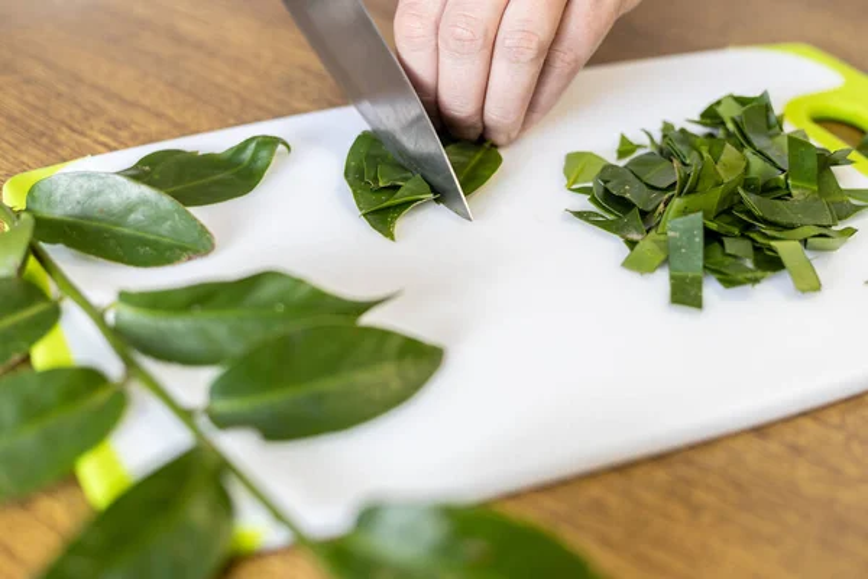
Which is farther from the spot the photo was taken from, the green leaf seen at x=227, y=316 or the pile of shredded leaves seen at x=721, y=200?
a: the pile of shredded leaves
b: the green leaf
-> a
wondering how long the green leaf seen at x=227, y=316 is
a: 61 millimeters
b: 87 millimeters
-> b
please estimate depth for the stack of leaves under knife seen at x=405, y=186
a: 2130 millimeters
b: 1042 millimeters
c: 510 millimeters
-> c
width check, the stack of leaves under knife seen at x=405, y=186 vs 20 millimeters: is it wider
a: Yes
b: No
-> a
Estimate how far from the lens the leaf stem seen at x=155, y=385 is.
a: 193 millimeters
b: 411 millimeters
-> b
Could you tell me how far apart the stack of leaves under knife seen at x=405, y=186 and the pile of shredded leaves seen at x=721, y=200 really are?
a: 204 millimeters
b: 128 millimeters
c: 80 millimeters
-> b
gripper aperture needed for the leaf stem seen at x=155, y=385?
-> 4 millimeters
